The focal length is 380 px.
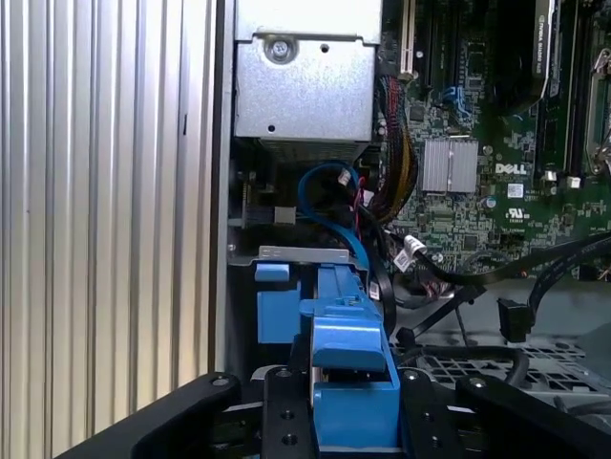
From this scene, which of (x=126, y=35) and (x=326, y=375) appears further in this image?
(x=126, y=35)

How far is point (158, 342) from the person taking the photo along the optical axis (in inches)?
13.44

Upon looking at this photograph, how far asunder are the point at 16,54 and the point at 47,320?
0.237 m

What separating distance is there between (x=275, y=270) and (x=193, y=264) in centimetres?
18.0

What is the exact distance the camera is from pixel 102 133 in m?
0.330

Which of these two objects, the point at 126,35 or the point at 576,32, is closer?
the point at 576,32

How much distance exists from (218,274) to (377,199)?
0.134 metres

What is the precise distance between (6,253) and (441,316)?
38.7cm

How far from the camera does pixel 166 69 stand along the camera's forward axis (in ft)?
1.082

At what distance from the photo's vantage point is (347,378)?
10.6 centimetres

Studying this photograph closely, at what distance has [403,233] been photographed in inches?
12.46

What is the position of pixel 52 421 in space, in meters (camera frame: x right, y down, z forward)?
(-0.234, 0.173, 0.344)

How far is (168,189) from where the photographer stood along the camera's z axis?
334 mm

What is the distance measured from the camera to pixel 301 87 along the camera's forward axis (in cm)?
16.9

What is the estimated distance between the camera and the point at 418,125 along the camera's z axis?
12.25 inches

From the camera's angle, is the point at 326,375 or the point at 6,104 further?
the point at 6,104

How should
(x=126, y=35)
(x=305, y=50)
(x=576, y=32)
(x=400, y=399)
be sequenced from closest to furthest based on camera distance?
(x=400, y=399)
(x=305, y=50)
(x=576, y=32)
(x=126, y=35)

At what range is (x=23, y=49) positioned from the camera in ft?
1.074

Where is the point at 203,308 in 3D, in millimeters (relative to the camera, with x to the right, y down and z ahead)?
(-92, 67, 340)

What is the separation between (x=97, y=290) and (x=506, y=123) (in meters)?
0.382

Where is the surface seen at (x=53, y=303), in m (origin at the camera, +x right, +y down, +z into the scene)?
(-0.228, 0.063, 0.338)

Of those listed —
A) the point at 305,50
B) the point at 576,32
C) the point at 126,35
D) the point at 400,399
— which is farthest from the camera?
the point at 126,35

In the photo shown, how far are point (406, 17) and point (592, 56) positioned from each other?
0.156 metres
